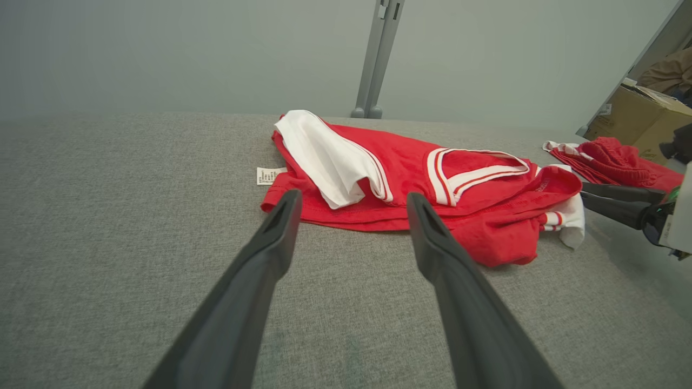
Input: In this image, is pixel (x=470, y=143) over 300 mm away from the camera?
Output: yes
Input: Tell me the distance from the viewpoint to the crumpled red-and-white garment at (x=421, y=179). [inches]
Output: 10.1 in
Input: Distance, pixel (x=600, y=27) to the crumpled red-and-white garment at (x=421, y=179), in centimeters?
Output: 93.3 cm
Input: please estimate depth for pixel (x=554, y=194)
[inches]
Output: 9.7 in
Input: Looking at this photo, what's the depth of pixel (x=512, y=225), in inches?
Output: 8.8 in
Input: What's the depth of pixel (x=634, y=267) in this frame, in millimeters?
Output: 242 mm
